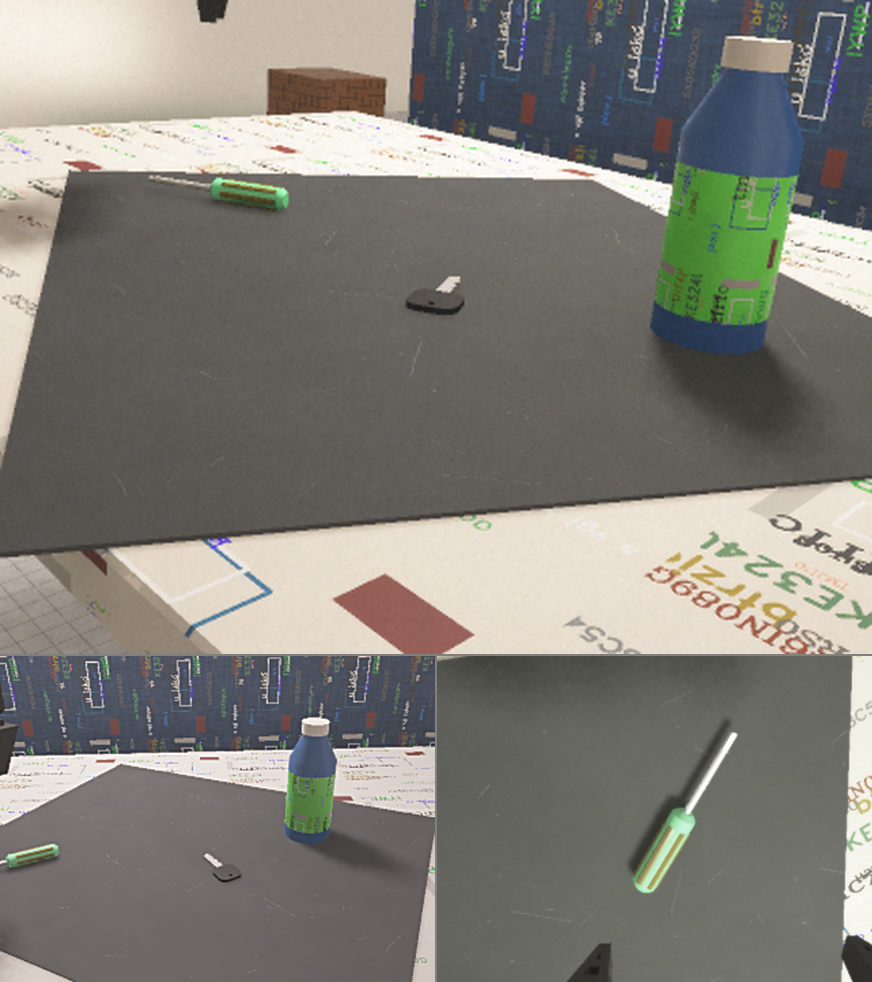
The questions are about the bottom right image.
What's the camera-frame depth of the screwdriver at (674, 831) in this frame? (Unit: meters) About 0.252m
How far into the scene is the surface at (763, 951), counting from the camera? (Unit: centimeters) About 31.0cm
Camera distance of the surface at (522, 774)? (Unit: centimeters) About 25.2cm
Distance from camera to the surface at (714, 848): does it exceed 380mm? No
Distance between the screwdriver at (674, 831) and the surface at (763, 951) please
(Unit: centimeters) About 11.9cm
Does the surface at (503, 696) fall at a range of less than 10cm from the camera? No
